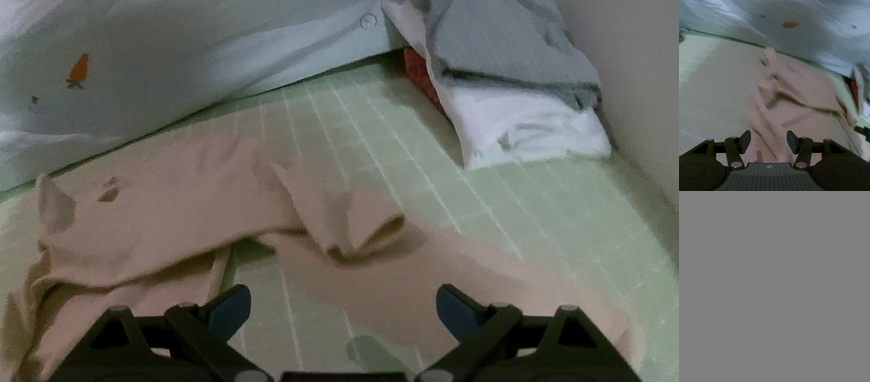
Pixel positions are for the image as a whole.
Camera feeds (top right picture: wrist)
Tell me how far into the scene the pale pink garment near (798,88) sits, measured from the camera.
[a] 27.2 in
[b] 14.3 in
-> b
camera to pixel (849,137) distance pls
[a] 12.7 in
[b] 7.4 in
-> a
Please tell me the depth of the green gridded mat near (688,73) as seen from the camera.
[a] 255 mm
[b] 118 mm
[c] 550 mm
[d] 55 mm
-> a
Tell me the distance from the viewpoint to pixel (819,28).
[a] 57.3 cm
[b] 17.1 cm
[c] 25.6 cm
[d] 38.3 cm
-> d
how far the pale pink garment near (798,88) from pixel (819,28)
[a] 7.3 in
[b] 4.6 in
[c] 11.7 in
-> c
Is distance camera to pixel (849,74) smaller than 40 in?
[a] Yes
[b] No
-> a
